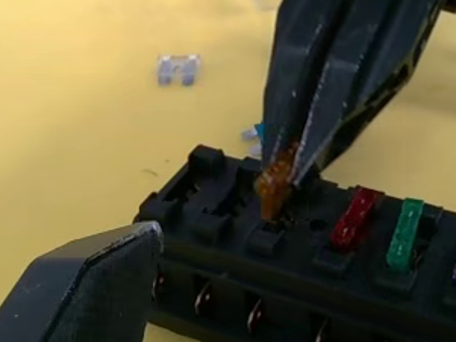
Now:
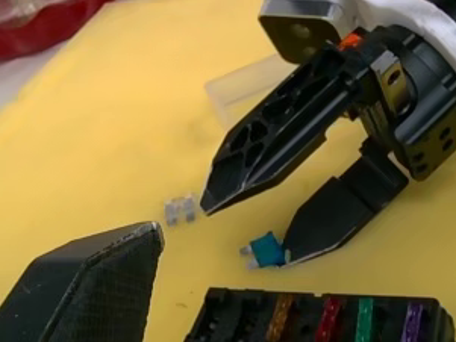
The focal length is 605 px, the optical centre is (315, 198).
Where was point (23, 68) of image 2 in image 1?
out of view
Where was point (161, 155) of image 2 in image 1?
[173, 12]
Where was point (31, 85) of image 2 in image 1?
out of view
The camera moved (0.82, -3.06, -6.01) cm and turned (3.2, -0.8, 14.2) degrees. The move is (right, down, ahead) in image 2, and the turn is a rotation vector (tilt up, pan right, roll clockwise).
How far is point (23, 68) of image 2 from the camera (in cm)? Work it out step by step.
Same point in image 1: out of view, so can't triangulate
Estimated depth ≈ 57.6 cm
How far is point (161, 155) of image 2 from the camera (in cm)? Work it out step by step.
Same point in image 1: (173, 12)
Lens distortion: small
With the camera's turn undone = (173, 12) rotated by (-3.2, 0.8, -14.2) degrees = (147, 87)
Shift in y = 87 - 155 = -68 px
Pixels from centre = 87 - 198 = -111 px
Depth = (focal length × move down - pixels from centre × move ahead) / shift = (605 × (-3.06) - (-111) × (-6.01)) / (-68) = (-1851.3 - 667.11) / (-68) = -2518.41 / (-68) = 37.0 cm
